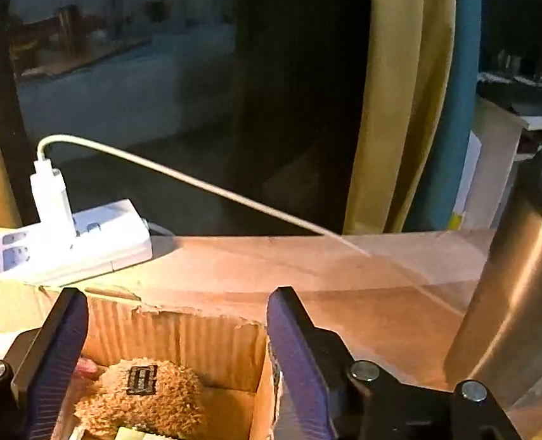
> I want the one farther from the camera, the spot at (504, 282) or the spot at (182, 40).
spot at (182, 40)
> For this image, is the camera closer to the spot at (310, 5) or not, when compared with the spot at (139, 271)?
No
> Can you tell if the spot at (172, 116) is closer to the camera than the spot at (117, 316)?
No
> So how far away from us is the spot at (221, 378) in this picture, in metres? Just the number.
0.235
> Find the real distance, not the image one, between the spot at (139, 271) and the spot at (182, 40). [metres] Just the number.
0.518
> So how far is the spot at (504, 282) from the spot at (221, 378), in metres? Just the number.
0.180
